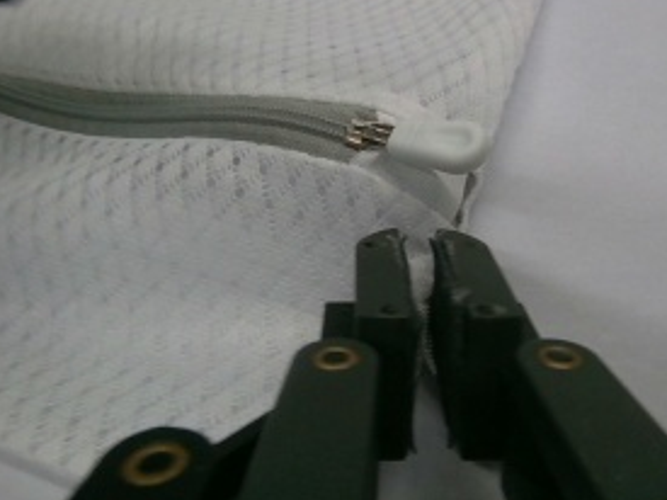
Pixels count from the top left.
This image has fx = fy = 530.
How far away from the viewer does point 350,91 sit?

approx. 4.9 in

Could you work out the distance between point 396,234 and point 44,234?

approx. 3.0 in

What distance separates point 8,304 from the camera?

approx. 4.5 in

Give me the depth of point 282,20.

approx. 6.4 in

